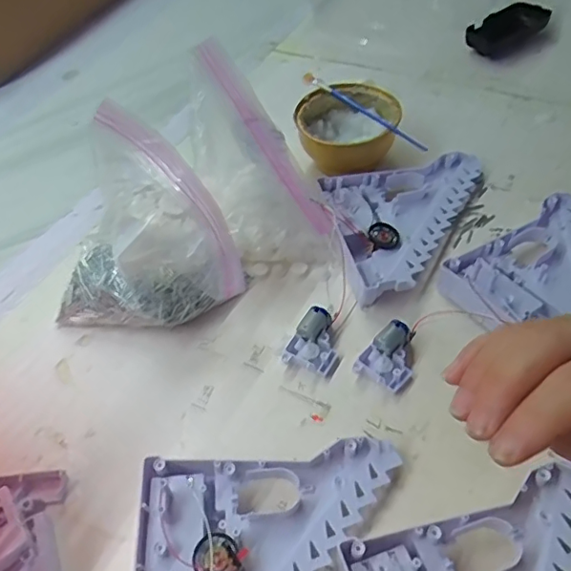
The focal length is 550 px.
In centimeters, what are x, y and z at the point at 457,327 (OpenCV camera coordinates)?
(12.7, 3.1, 40.3)

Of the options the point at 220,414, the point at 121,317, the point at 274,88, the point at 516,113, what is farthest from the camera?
the point at 274,88

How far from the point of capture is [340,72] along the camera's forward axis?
2.203 ft

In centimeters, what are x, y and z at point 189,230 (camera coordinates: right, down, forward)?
(-6.9, -3.9, 39.2)

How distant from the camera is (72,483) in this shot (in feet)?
1.199

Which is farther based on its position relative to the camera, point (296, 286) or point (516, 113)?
point (516, 113)

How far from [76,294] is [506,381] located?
13.33 inches

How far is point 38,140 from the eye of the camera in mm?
632

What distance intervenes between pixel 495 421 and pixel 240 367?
0.240 metres

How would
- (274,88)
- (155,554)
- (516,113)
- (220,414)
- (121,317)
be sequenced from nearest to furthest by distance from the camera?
(155,554) → (220,414) → (121,317) → (516,113) → (274,88)

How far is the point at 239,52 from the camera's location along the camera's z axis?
2.260 feet

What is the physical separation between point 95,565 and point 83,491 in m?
0.049

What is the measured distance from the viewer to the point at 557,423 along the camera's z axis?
0.190m

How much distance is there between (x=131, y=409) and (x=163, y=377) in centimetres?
3.2

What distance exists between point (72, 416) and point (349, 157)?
320 mm

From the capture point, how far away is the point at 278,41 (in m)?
0.732

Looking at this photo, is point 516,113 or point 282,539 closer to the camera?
point 282,539

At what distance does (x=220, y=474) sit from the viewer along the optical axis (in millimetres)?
345

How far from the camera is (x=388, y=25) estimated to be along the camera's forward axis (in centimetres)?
71.0

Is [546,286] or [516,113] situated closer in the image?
[546,286]

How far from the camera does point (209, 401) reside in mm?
398

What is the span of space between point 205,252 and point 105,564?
0.210m

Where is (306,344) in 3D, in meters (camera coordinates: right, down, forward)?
(0.015, 0.044, 0.407)
